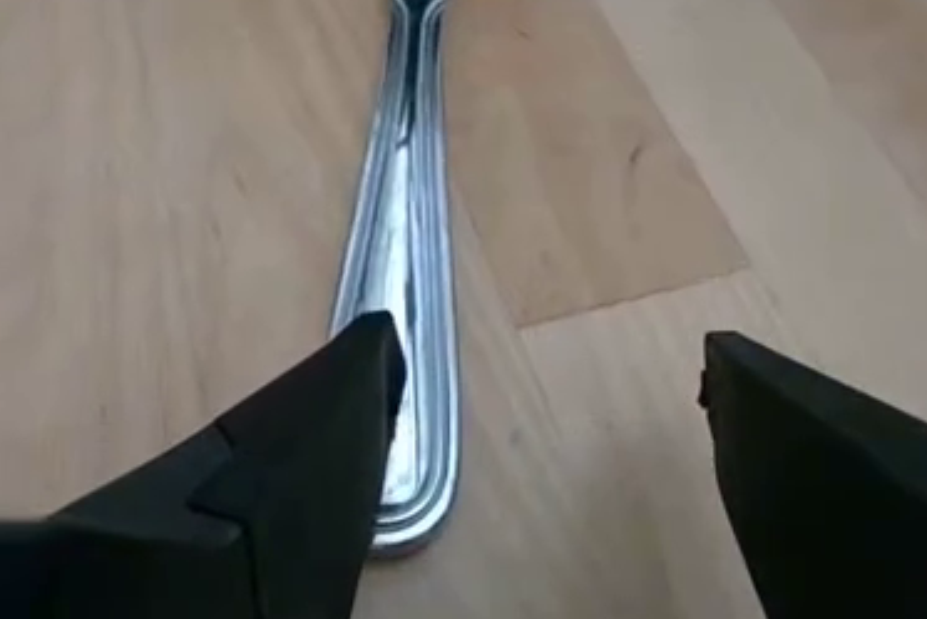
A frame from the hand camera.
Before grasping the silverware, does the gripper need to go left? True or false? true
Tell me whether the jaws would still fall short of the silverware once pushed 0.61 in along their axis. True or false? true
